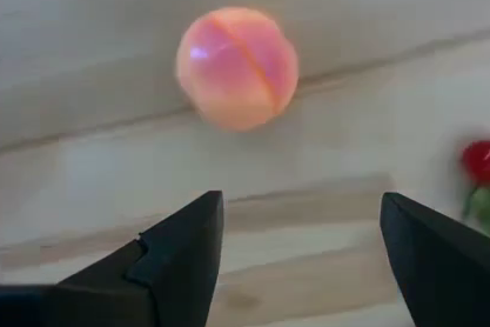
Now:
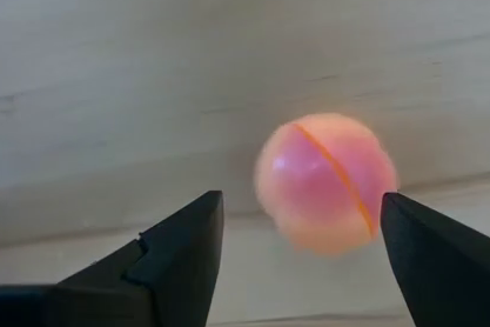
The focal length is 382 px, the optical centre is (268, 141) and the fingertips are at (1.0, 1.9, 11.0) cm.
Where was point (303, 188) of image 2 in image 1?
[217, 73]
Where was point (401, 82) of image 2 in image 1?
out of view
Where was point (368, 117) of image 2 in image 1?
[272, 10]
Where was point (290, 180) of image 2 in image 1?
[206, 67]
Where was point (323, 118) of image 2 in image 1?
[230, 13]
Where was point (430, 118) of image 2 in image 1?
[326, 10]
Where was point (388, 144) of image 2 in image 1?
[290, 33]
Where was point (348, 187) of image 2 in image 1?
[256, 71]
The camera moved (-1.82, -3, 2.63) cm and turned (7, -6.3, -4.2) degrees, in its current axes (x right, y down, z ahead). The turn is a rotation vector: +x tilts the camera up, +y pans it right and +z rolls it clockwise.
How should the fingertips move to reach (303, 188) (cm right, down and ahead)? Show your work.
Same point in image 1: (217, 73)
Lens distortion: small
Without the rotation = (217, 73) rotated by (-7, 6.3, 4.2) degrees = (263, 119)
Parallax in y = 119 − 188 = -69 px
Pixels from centre = 119 − 141 = -22 px
Depth = (focal length × move down − pixels from centre × move ahead) / parallax = (382 × (-3) − (-22) × 2.63) / (-69) = (-1146 − (-57.86)) / (-69) = -1088.14 / (-69) = 15.8 cm
Right of the camera = (x − centre x) × depth / focal length = (303 − 268) × 15.8 / 382 = 1.4 cm
Down from the camera = (y − centre y) × depth / focal length = (188 − 141) × 15.8 / 382 = 1.9 cm
Offset = (right, down, depth) − fingertips = (1.4, 1.9, 15.8) − (1.0, 1.9, 11.0) = (0.4, 0.0, 4.8) cm
Between the fingers? no
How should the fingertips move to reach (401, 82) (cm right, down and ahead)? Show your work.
Same point in image 1: out of view, so can't triangulate
Depth ≈ 17.1 cm
Right of the camera = (x − centre x) × depth / focal length = (401 − 268) × 17.1 / 382 = 6.0 cm
Down from the camera = (y − centre y) × depth / focal length = (82 − 141) × 17.1 / 382 = -2.6 cm
Offset = (right, down, depth) − fingertips = (6.0, -2.6, 17.1) − (1.0, 1.9, 11.0) = (5.0, -4.5, 6.1) cm
Between the fingers? no
